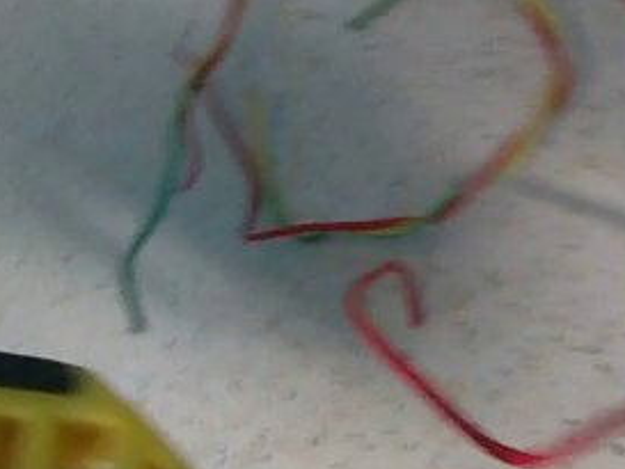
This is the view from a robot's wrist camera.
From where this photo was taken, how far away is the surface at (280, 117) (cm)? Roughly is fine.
About 32 cm.

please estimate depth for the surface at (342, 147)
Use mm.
About 301 mm.

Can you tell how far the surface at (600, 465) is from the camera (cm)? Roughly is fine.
Somewhere near 22 cm.

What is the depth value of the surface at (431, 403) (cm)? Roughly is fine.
The surface at (431, 403) sits about 26 cm away.

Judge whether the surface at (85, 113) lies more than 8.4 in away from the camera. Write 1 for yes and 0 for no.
1

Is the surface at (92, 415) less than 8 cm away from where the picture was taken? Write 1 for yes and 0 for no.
0

